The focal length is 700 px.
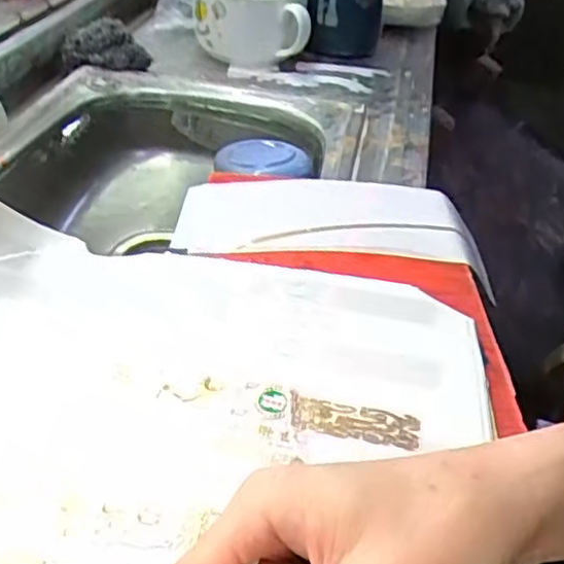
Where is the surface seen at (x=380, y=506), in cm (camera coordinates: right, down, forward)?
(3.0, 6.8, 21.2)

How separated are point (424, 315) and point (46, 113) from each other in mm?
477

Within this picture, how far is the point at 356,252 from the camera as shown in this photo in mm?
553

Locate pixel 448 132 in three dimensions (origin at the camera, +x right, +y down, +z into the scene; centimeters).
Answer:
(42.4, -38.2, 178.8)

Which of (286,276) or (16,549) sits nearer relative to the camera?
(16,549)

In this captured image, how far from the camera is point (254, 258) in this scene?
0.542 meters

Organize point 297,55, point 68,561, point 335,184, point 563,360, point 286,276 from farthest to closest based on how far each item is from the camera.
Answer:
point 563,360, point 297,55, point 335,184, point 286,276, point 68,561

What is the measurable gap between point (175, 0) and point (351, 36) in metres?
0.255

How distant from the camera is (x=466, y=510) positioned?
21.0cm

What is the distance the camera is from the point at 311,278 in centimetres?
50.4

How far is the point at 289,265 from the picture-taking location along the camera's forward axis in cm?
54.4

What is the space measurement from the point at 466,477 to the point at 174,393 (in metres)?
0.225

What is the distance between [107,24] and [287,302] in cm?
50.7

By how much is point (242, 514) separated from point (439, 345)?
0.897 ft

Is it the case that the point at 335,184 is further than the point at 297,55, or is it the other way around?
the point at 297,55

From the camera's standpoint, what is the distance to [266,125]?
822 millimetres

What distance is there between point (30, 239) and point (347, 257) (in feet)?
0.787

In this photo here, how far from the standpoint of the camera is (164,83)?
826mm

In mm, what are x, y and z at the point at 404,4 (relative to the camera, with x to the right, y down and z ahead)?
(175, -394, 998)

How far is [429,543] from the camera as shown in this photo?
202mm

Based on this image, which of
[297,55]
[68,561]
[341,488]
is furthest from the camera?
[297,55]

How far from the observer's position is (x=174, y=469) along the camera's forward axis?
0.367 metres

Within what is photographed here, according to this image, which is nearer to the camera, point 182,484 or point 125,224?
point 182,484
